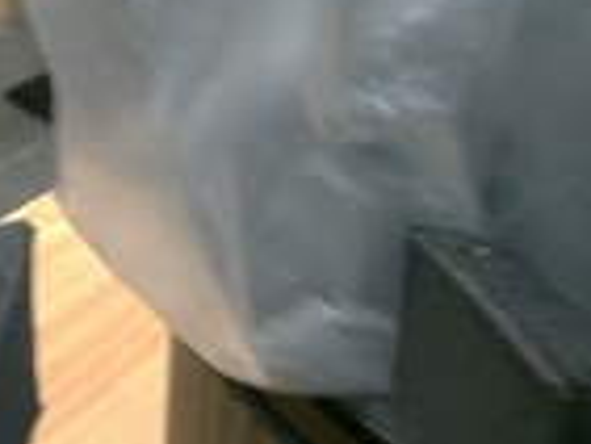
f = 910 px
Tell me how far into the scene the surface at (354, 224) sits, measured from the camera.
It's about 10.4cm away.

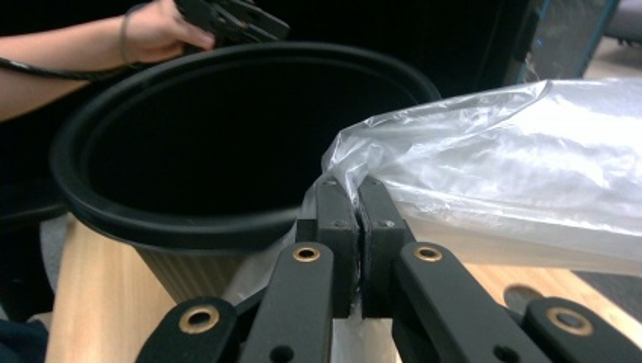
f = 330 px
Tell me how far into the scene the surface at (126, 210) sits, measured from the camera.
It's about 15.7cm away.

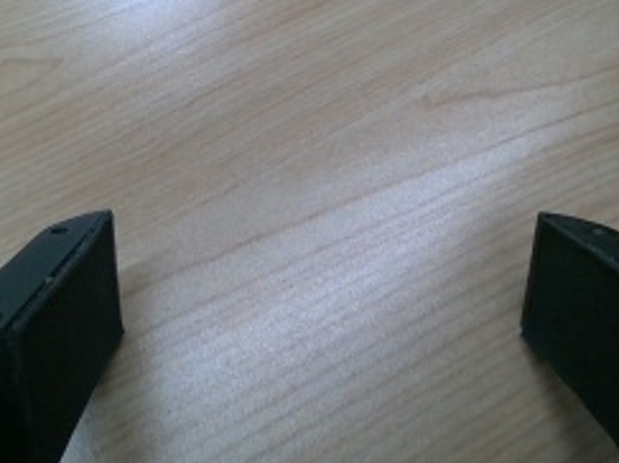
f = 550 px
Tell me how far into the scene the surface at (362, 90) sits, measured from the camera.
It's about 12.9cm away.

